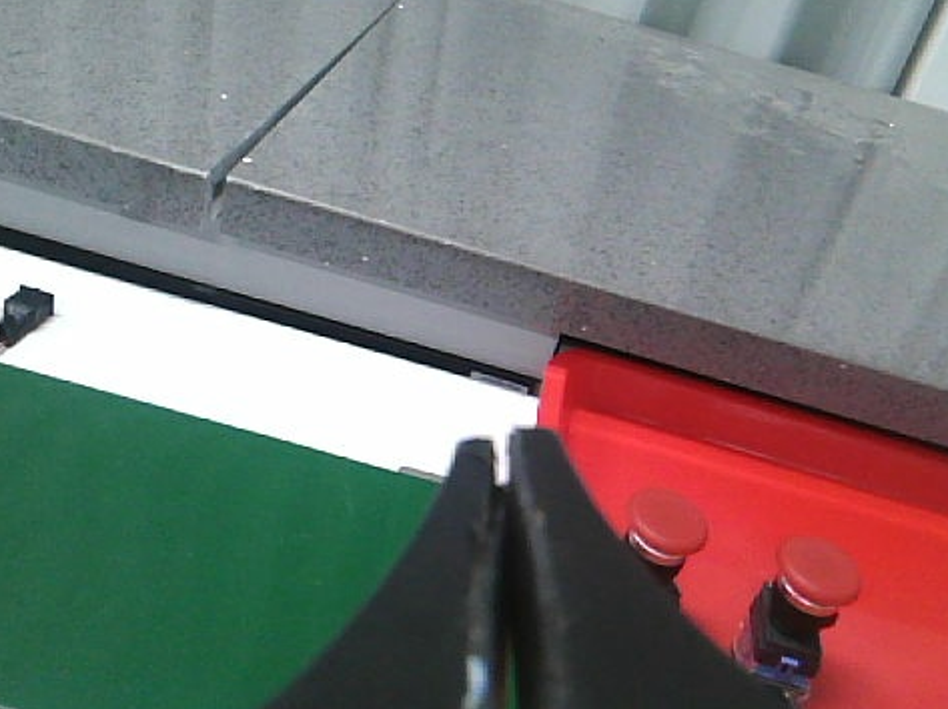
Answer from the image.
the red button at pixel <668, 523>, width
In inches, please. 1.4
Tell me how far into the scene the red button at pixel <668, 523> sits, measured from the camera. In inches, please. 17.1
